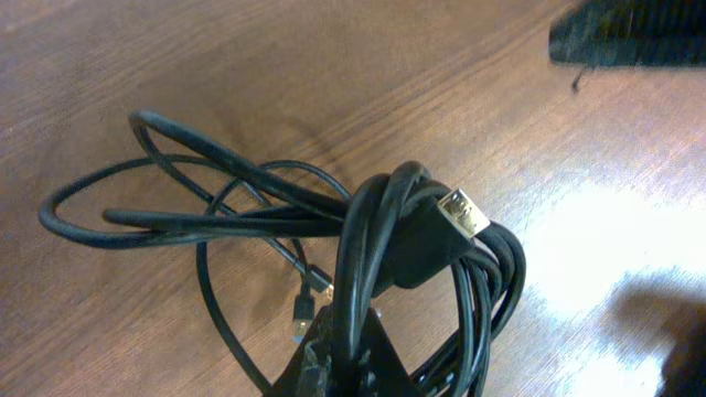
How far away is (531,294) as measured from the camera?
0.31m

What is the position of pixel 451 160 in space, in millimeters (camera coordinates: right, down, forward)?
(91, -36, 332)

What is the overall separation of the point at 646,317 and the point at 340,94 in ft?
1.13

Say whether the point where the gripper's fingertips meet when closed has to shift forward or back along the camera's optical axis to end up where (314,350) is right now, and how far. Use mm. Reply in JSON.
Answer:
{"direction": "back", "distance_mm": 26}

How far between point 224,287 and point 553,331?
279 millimetres

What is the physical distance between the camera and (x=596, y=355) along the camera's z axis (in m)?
0.30

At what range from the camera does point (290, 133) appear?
1.055ft

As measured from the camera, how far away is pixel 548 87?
1.191 ft

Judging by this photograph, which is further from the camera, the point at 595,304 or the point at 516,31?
the point at 516,31

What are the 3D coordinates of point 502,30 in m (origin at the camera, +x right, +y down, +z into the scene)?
(0.156, -0.178, 0.374)

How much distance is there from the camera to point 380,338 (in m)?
0.07

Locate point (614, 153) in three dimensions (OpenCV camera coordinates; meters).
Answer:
(0.261, -0.045, 0.354)

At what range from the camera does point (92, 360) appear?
26.3 centimetres

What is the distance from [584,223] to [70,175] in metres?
0.45

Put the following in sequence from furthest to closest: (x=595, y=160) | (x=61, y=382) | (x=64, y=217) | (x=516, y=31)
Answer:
(x=516, y=31)
(x=595, y=160)
(x=64, y=217)
(x=61, y=382)

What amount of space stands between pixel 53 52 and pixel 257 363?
32.6cm

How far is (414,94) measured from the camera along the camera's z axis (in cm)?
34.5

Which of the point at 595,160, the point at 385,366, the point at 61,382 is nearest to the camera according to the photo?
the point at 385,366

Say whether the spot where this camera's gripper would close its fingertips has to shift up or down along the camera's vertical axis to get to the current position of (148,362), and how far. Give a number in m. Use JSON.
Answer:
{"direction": "down", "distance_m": 0.089}

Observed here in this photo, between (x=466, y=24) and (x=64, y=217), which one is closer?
(x=64, y=217)

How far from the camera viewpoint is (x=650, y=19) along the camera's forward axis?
129 millimetres

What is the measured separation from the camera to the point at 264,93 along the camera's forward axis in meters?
0.33

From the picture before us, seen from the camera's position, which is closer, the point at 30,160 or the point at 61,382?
the point at 61,382

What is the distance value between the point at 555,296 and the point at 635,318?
0.08 metres

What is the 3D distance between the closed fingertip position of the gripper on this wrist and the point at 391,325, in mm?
210

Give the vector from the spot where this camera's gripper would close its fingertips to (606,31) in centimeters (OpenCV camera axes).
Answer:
(9.4, -9.6, 3.5)

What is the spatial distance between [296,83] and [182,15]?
12.9 cm
